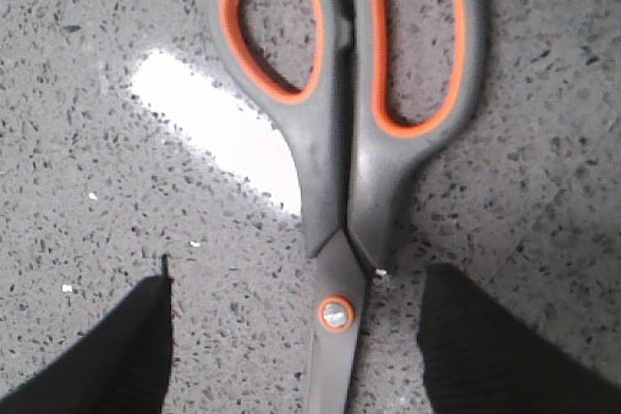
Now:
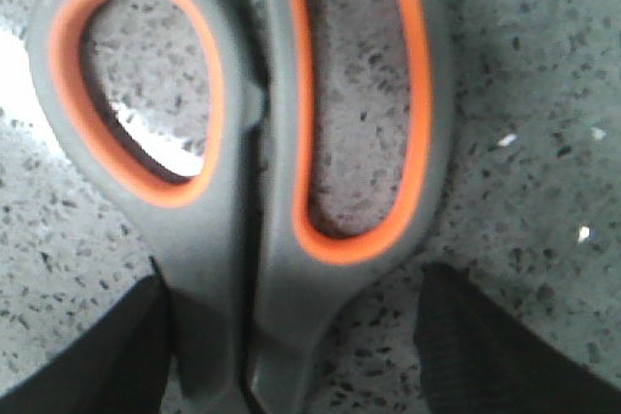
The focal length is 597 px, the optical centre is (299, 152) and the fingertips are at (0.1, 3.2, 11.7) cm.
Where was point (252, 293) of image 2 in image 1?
[348, 163]
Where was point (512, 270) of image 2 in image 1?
[554, 154]
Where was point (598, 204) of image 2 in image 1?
out of view
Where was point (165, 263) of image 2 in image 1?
[291, 141]
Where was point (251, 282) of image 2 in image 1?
[347, 155]
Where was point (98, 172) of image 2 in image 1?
[248, 85]
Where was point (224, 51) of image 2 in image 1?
out of view
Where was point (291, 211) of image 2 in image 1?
[371, 103]
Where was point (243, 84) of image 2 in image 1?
[335, 19]
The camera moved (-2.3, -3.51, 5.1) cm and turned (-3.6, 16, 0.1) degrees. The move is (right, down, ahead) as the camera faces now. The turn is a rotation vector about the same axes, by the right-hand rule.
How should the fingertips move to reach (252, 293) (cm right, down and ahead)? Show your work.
In image 1: (348, 163)
Lens distortion: small
Without the rotation = (348, 163) rotated by (3.6, -16, -0.1) degrees = (180, 125)
Shift in y = 125 − 293 = -168 px
Pixels from centre = 125 − 152 = -27 px
Depth = (focal length × move down − pixels from centre × move ahead) ÷ shift = (597 × (-3.51) − (-27) × 5.1) ÷ (-168) = (-2095.47 − (-137.7)) ÷ (-168) = -1957.77 ÷ (-168) = 11.7 cm
Right of the camera = (x − centre x) × depth ÷ focal length = (252 − 299) × 11.7 ÷ 597 = -0.9 cm
Down from the camera = (y − centre y) × depth ÷ focal length = (293 − 152) × 11.7 ÷ 597 = 2.8 cm
From the fingertips = (right, down, depth) − fingertips = (-0.9, 2.8, 11.7) − (0.1, 3.2, 11.7) = (-1.0, -0.4, 0.0) cm
Between the fingers? yes
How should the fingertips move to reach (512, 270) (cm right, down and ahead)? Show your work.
In image 1: (554, 154)
Lens distortion: small
Without the rotation = (554, 154) rotated by (3.6, -16, -0.1) degrees = (374, 117)
Shift in y = 117 − 270 = -153 px
Pixels from centre = 117 − 152 = -35 px
Depth = (focal length × move down − pixels from centre × move ahead) ÷ shift = (597 × (-3.51) − (-35) × 5.1) ÷ (-153) = (-2095.47 − (-178.5)) ÷ (-153) = -1916.97 ÷ (-153) = 12.5 cm
Right of the camera = (x − centre x) × depth ÷ focal length = (512 − 299) × 12.5 ÷ 597 = 4.5 cm
Down from the camera = (y − centre y) × depth ÷ focal length = (270 − 152) × 12.5 ÷ 597 = 2.5 cm
From the fingertips = (right, down, depth) − fingertips = (4.5, 2.5, 12.5) − (0.1, 3.2, 11.7) = (4.4, -0.7, 0.8) cm
Between the fingers? maybe
